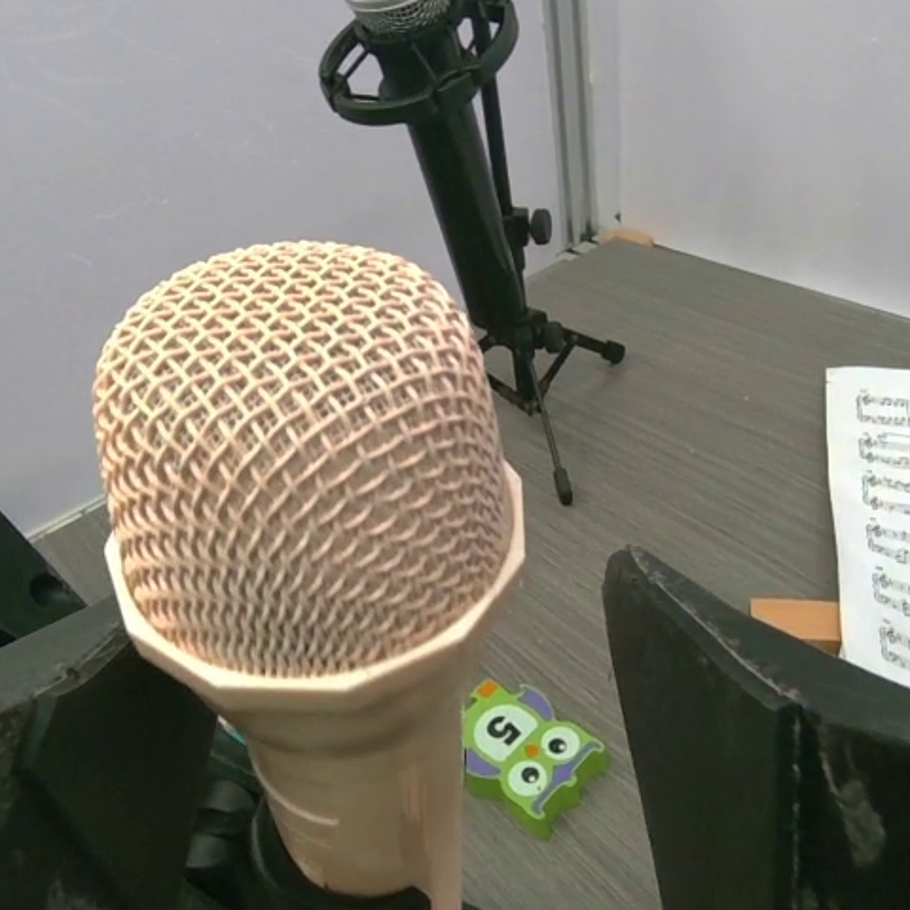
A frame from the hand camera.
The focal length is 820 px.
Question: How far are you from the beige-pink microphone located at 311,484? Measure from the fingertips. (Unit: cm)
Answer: I estimate 7.4 centimeters.

